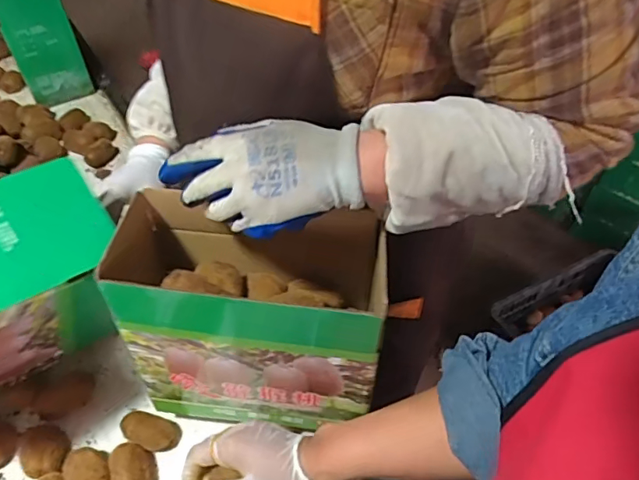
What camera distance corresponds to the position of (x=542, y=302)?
1.344 m

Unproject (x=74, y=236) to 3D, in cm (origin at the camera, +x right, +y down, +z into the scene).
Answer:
(-22.3, -0.3, 45.8)

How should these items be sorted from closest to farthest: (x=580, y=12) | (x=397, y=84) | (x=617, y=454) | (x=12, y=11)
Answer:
(x=617, y=454)
(x=580, y=12)
(x=397, y=84)
(x=12, y=11)

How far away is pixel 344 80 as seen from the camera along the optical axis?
391 millimetres

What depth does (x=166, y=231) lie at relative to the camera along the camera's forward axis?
0.538 m

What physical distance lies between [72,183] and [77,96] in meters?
0.765

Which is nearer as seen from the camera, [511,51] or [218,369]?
[511,51]

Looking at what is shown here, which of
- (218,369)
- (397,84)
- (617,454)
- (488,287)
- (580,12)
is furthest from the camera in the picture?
(488,287)

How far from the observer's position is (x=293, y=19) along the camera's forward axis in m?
0.371

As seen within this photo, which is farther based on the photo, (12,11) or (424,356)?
(424,356)

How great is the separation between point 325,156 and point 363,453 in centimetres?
26.1

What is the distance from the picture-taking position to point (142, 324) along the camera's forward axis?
45.0 cm

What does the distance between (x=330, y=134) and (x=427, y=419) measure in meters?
0.264

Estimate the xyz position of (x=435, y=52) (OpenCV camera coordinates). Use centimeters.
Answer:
(8.9, -14.4, 38.9)

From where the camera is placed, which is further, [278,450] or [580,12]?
[278,450]

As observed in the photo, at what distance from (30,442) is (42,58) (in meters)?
0.793

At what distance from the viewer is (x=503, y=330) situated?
134.9cm

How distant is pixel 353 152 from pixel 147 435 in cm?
40.0

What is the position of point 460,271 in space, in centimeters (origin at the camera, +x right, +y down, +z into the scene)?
(34.0, 7.6, 121.2)

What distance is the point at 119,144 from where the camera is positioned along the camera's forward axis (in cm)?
102.7

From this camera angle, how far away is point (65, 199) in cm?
46.4

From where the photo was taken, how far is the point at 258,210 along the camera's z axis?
39.2 centimetres

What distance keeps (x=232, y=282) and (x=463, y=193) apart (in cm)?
24.0
